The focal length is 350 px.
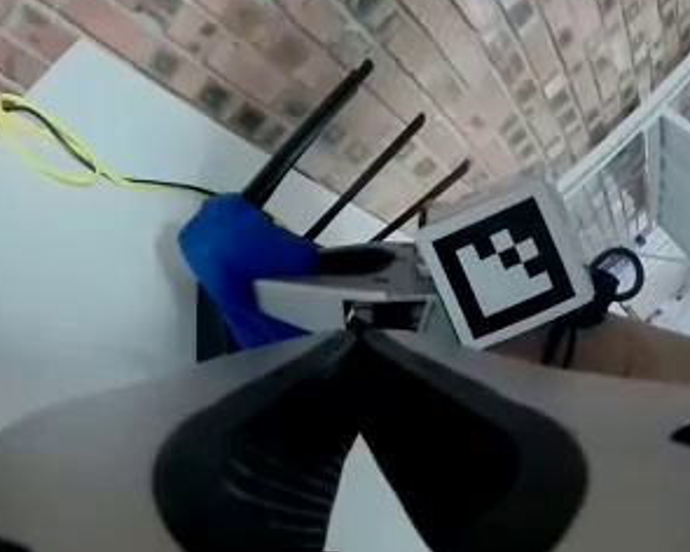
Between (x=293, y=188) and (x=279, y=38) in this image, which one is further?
(x=293, y=188)

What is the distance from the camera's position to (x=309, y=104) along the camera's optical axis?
0.485 m

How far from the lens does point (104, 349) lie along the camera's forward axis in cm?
22.3

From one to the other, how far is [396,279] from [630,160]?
118.1 centimetres

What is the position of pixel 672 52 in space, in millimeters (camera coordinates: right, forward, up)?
(877, 580, 504)

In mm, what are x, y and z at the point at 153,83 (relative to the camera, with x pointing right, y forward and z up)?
(-267, 393, 242)

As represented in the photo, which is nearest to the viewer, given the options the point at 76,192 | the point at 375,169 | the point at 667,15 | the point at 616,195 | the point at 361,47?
the point at 76,192

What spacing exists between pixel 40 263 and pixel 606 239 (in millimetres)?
1766

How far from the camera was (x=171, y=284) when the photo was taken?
0.292m

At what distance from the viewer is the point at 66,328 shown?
20.8cm

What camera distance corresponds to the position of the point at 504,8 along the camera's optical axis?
0.412m

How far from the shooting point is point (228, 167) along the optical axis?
43.7 cm

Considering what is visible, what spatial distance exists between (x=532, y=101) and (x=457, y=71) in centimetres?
21.8

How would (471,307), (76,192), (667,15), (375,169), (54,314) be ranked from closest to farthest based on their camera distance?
(471,307) < (54,314) < (76,192) < (375,169) < (667,15)

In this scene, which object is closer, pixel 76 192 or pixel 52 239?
pixel 52 239

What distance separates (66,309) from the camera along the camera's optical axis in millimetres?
212

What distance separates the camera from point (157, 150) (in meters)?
0.347

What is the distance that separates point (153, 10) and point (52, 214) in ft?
0.943

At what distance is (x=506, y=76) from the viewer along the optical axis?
527mm

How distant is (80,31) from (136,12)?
82 mm

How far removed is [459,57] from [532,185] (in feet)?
1.528

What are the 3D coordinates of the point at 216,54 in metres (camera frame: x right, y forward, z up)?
(-0.178, 0.386, 0.280)

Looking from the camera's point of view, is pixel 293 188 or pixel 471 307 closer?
pixel 471 307
